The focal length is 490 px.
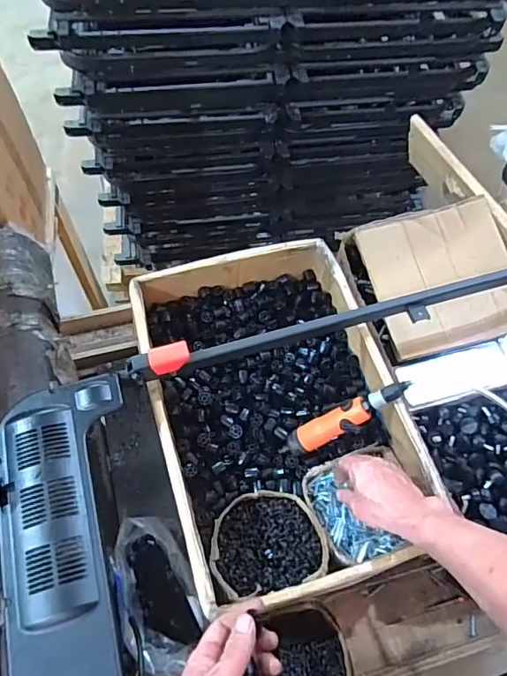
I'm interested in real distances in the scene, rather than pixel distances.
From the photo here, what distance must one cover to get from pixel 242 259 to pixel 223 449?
0.324m

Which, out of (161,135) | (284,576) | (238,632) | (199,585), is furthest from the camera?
(161,135)

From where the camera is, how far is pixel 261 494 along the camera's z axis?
2.493 feet

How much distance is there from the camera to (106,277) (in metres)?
1.733

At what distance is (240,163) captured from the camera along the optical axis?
1628 mm

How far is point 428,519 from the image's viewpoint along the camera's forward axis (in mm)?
566

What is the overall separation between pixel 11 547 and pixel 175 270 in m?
0.469

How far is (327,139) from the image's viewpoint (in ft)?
4.840

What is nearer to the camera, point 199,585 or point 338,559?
point 199,585

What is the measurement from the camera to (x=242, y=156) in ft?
5.253

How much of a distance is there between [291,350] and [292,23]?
738mm

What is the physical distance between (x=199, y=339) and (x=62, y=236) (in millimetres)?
644

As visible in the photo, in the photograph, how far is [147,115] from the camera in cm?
129.0

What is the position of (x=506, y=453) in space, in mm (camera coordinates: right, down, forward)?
(409, 186, 799)

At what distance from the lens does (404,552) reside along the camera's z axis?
0.619 meters

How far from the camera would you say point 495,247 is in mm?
912

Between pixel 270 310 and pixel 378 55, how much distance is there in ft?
2.640

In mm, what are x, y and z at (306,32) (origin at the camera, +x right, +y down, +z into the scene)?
(119, -684, 1106)

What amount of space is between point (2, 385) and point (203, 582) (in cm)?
39.5

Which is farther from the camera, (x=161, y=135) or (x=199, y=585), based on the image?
(x=161, y=135)

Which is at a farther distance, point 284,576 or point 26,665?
point 284,576

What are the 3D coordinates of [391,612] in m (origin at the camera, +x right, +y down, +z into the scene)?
(0.220, 0.436, 0.786)

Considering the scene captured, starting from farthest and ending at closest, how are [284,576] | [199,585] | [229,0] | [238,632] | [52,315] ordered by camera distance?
1. [229,0]
2. [52,315]
3. [284,576]
4. [199,585]
5. [238,632]
